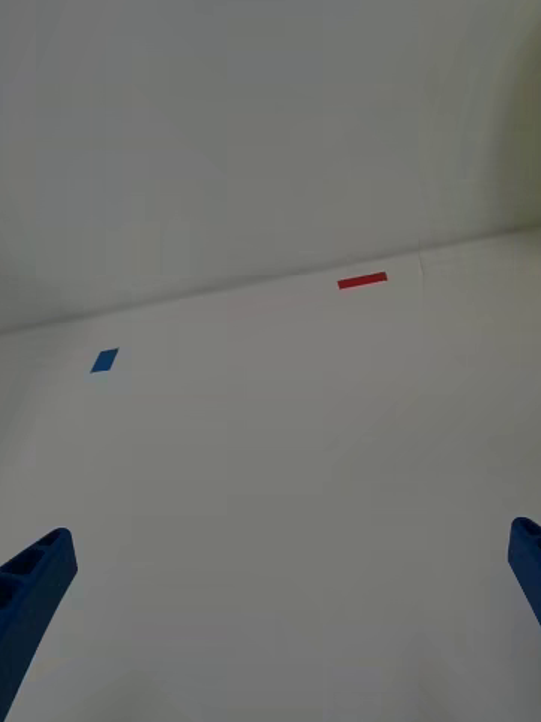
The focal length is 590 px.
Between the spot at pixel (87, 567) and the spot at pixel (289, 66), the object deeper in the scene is the spot at pixel (289, 66).
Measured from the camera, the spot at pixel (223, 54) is 48.0 centimetres away.
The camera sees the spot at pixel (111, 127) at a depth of 51.7 centimetres.
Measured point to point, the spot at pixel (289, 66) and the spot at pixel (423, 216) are 18.1 centimetres apart.
